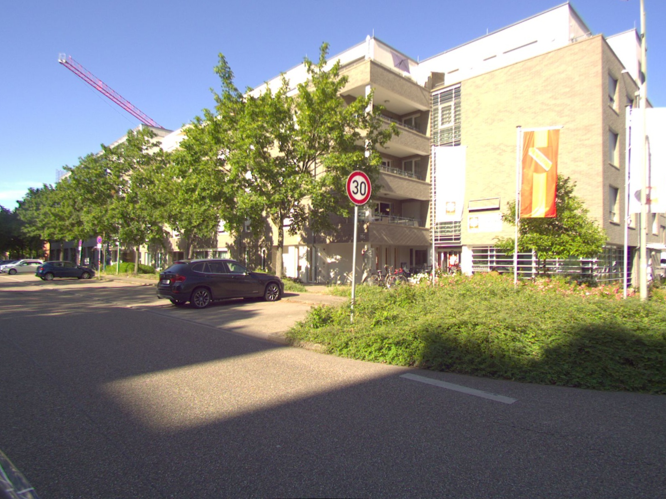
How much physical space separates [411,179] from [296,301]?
16.4 meters

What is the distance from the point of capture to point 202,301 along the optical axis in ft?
42.1

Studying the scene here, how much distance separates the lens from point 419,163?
27.5m

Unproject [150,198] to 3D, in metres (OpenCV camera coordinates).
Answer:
(-11.25, -3.04, 25.26)

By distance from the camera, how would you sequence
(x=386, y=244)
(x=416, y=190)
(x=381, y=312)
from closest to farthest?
(x=381, y=312)
(x=386, y=244)
(x=416, y=190)

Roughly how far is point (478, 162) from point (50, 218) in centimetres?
4396

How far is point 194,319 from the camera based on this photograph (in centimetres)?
1080

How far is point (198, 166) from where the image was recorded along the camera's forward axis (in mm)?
17501

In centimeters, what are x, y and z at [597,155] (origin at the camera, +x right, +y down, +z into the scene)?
(1263, -437, 2023)

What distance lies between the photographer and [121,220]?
106ft

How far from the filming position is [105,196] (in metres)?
32.0

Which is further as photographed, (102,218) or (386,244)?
(102,218)

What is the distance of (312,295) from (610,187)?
1641cm

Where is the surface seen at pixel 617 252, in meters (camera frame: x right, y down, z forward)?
(16.22, 0.15, 24.23)

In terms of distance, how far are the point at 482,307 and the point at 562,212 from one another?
10530 millimetres

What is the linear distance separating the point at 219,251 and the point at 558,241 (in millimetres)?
25891

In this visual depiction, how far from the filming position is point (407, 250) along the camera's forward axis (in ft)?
94.5

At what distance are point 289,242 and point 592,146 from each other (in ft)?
57.2

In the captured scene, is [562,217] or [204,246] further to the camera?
[204,246]

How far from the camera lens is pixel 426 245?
2643cm

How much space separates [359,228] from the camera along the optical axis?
23.0m

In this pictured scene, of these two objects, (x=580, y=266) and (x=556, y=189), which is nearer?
(x=556, y=189)

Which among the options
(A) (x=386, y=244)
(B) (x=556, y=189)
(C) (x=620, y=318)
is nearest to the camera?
(C) (x=620, y=318)
